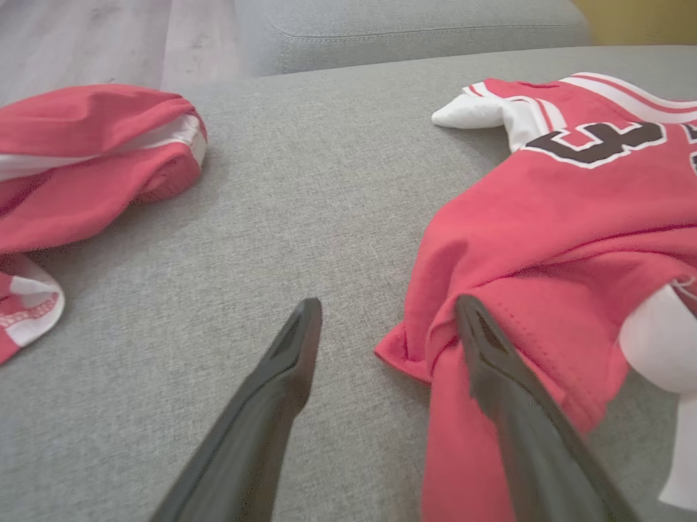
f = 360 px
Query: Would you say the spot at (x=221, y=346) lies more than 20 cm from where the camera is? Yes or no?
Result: No.
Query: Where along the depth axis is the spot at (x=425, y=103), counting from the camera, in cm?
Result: 27 cm.
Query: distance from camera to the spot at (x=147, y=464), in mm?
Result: 127 mm.
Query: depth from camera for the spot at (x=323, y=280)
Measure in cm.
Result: 17 cm.
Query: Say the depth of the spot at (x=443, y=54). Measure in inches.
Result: 20 in.
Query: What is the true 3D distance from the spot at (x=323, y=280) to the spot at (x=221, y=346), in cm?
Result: 5 cm.
